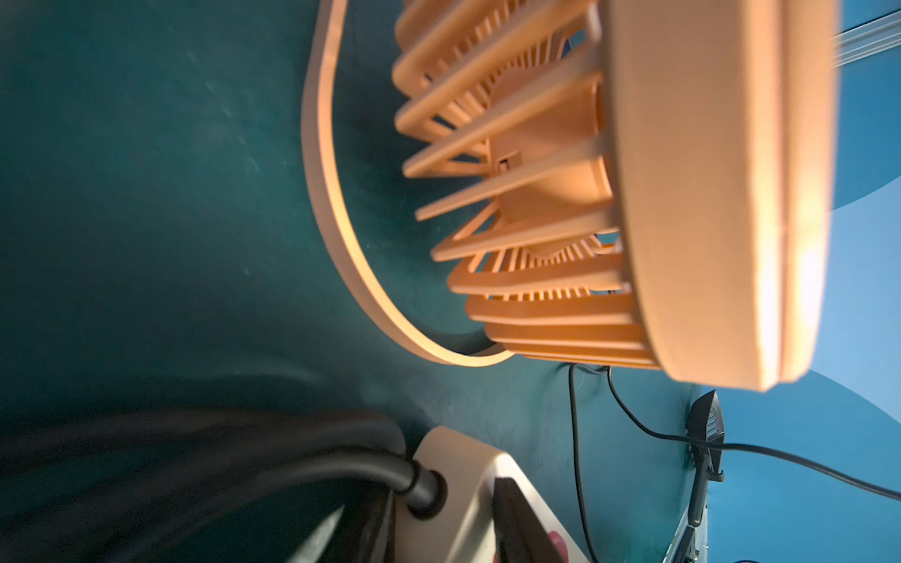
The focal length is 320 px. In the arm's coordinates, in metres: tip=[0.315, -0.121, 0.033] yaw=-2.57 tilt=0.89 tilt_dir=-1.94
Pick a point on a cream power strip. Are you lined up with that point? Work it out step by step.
Cream power strip: at (468, 468)
Going straight down, the gripper lands at: (445, 479)
Gap right in the picture ≈ 0.000 m
Gap up in the picture ≈ 0.006 m
Picture right, in the arm's axes = (cos(yaw), sin(yaw)) = (cos(-2.57), sin(-2.57)) = (-0.841, -0.541)
Picture up, in the arm's axes = (-sin(yaw), cos(yaw)) = (0.541, -0.841)
Move = gap right · picture right + gap up · picture up = 0.000 · (-0.841, -0.541) + 0.006 · (0.541, -0.841) = (0.003, -0.005) m
Goal = tip + move = (0.315, -0.121) + (0.003, -0.005) = (0.318, -0.126) m
Distance to move = √(0.003² + (-0.005)²) = 0.006 m
Lined up (within 0.02 m)? 0.006 < 0.02, so yes
